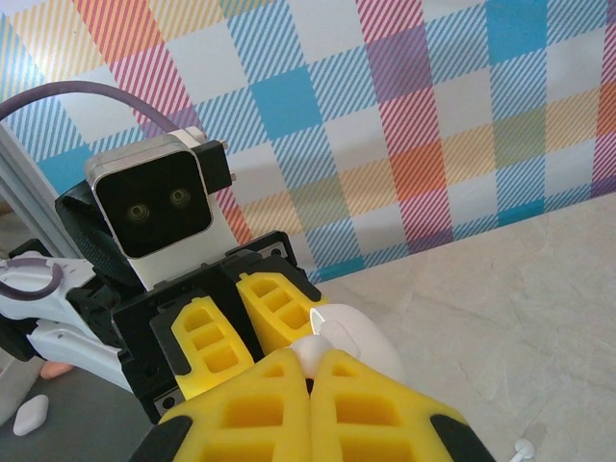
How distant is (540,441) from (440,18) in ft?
1.73

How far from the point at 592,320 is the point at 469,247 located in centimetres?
20.5

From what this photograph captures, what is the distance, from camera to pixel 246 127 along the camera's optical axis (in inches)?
22.59

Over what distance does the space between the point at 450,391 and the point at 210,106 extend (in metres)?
0.49

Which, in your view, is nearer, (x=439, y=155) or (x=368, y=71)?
(x=368, y=71)

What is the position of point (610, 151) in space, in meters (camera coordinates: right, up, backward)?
(0.537, 0.141, -0.655)

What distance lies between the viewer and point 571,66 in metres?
0.57

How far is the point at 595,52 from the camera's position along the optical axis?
22.35 inches

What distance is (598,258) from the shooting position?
20.33 inches

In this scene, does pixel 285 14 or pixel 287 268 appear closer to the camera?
pixel 287 268

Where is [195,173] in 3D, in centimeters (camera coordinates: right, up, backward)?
(-4.5, 2.4, -15.8)

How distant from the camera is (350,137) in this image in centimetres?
59.6

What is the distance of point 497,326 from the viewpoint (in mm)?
477

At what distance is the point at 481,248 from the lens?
0.61 meters

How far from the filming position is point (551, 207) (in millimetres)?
701

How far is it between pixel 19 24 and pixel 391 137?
532 millimetres

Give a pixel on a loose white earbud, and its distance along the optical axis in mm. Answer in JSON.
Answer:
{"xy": [523, 447], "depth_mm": 353}

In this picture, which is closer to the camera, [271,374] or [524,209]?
[271,374]
